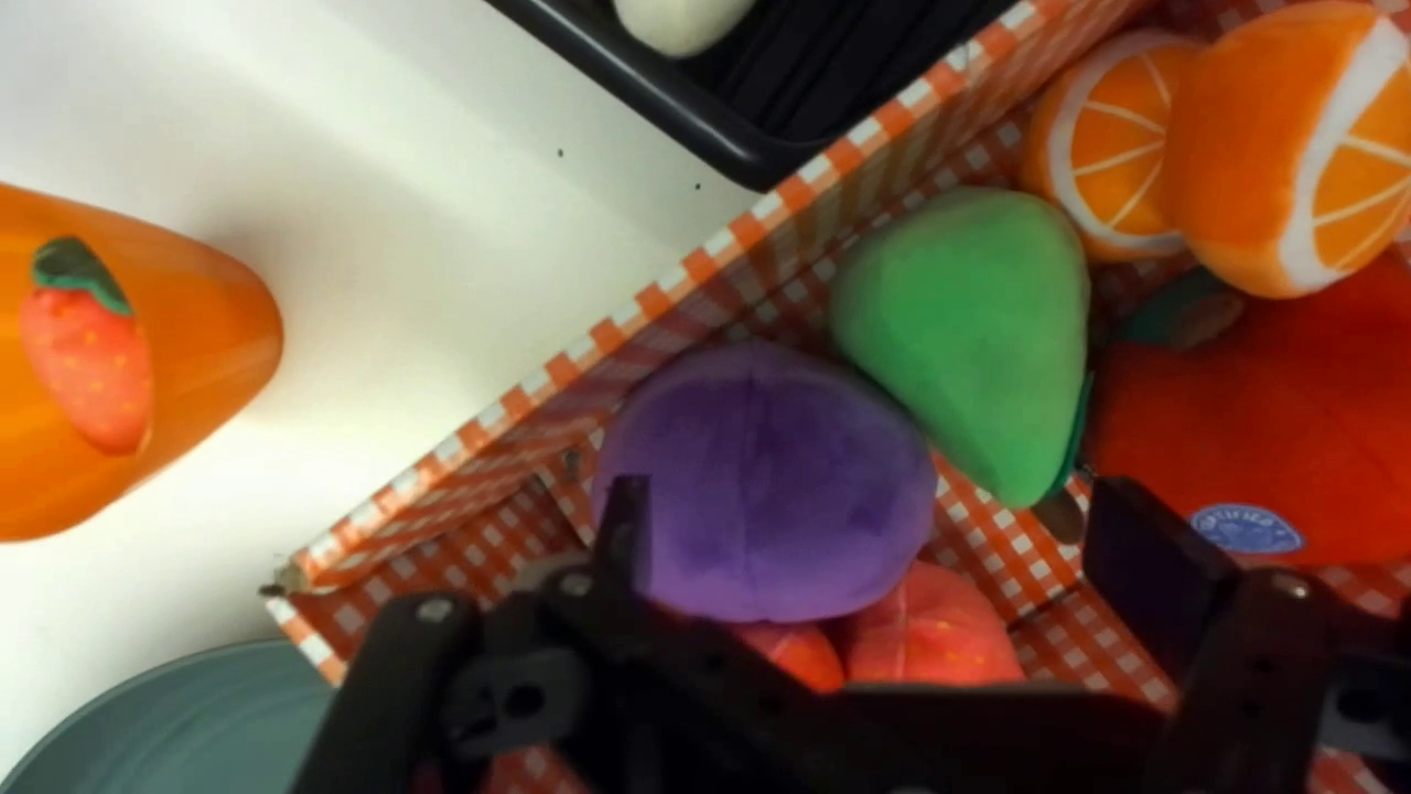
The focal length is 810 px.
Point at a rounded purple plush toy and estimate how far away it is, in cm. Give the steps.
Location: (781, 455)
Endpoints: (607, 437), (924, 543)
Size in pixels = sqrt((924 - 607)^2 + (543 - 437)^2) = 334 px
Real size: about 8.1 cm
Distance = focal length * real size / size in pixels = 810 * 8.1 / 334 = 19.6 cm
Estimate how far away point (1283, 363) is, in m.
0.172
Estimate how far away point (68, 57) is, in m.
0.235
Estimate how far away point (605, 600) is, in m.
0.112
